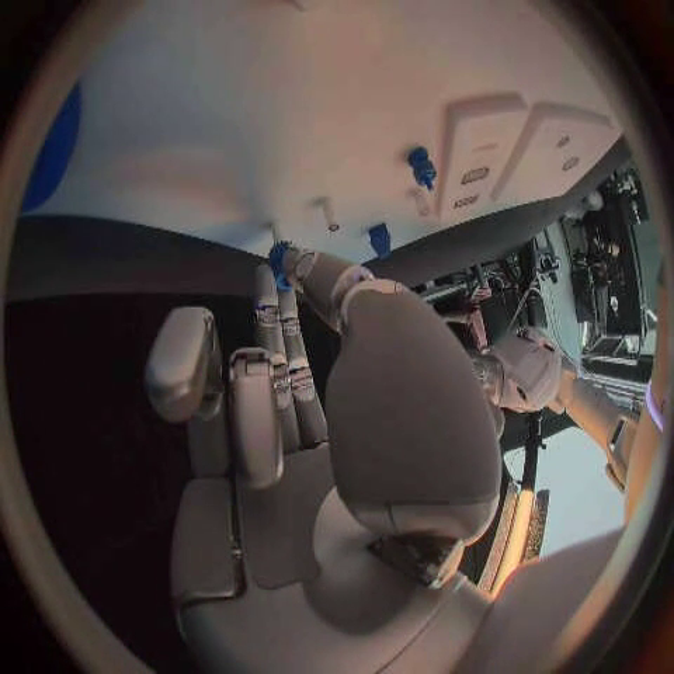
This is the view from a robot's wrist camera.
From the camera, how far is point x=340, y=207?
approximately 13.2 cm
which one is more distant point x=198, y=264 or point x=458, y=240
point x=458, y=240
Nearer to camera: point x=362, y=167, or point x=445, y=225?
point x=362, y=167
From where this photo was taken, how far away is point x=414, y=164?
approximately 9.3 cm
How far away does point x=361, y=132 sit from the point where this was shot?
approximately 7.5 cm
